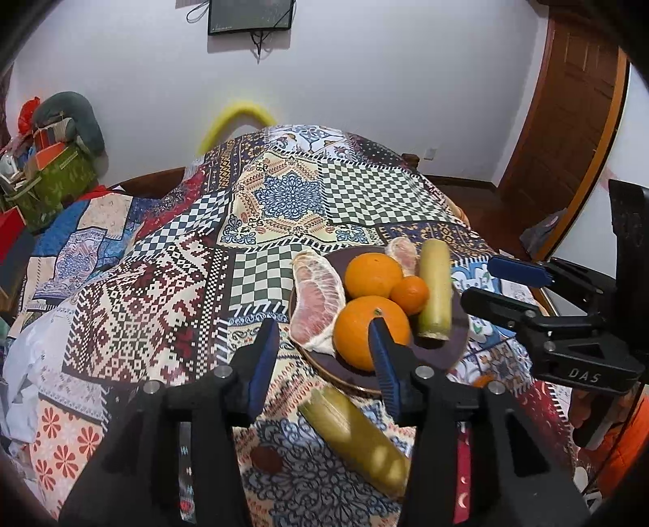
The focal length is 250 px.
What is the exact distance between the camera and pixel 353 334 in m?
0.189

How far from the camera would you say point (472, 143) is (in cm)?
155.1

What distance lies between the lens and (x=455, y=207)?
584mm

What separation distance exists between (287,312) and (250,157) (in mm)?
378

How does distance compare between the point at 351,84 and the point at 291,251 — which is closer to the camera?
the point at 291,251

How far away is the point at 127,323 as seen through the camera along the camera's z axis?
19.4cm

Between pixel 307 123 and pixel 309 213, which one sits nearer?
pixel 309 213

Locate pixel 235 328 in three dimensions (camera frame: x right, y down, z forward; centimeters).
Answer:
(-8.7, 6.5, 22.4)

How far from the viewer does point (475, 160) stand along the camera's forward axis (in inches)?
66.43

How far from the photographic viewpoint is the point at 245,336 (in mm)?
218

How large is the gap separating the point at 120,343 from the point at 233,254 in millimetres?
183

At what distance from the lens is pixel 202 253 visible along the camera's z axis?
0.286 meters

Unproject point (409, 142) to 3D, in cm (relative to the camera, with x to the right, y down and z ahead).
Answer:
(56.7, -80.1, 148.1)

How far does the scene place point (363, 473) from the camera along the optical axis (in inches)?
5.18

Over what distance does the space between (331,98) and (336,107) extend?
0.065 meters

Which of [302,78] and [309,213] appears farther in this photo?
[302,78]

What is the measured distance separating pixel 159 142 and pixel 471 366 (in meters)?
1.577

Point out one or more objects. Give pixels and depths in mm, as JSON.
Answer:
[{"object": "dark plate", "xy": [458, 345], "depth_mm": 218}, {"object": "patchwork cloth", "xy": [134, 308], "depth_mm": 207}]
